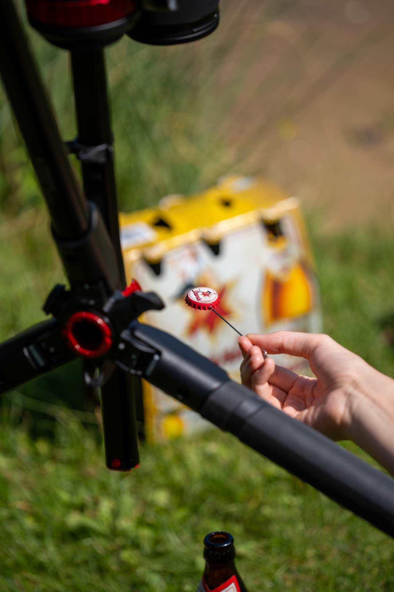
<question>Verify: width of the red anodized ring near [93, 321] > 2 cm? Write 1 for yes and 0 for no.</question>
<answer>1</answer>
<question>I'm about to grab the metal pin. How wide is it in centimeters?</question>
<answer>0.2 cm</answer>
